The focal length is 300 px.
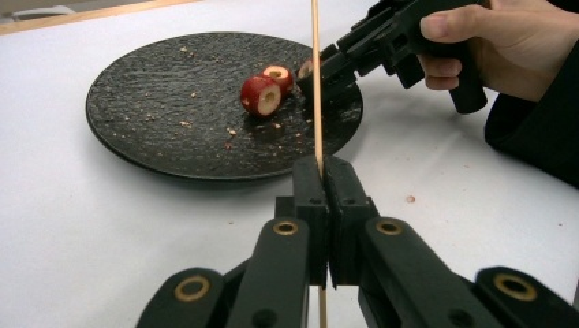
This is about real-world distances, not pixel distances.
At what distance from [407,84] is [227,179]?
0.163 meters

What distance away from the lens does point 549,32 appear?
0.185m

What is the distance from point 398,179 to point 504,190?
0.078 meters

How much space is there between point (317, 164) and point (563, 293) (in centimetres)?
16.3

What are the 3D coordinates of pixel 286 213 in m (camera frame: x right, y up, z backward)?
(-0.001, -0.014, -0.085)

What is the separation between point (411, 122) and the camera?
26.4cm

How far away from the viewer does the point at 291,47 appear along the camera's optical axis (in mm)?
302

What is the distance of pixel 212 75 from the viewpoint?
0.883 feet

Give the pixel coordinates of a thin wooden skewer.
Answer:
[316,78]

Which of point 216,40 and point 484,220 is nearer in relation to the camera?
point 484,220

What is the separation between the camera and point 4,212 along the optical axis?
165 mm

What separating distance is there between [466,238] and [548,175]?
11.0cm

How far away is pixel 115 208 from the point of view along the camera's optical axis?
0.173 metres

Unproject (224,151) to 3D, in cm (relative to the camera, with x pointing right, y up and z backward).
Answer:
(-4.3, 0.9, -19.8)

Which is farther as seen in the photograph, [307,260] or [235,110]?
[235,110]

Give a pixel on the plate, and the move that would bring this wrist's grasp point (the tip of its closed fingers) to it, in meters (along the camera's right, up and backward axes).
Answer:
(157, 103), offset (-0.112, 0.055, -0.116)

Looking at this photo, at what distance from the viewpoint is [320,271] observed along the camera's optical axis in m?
0.080

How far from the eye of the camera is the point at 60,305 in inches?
5.31
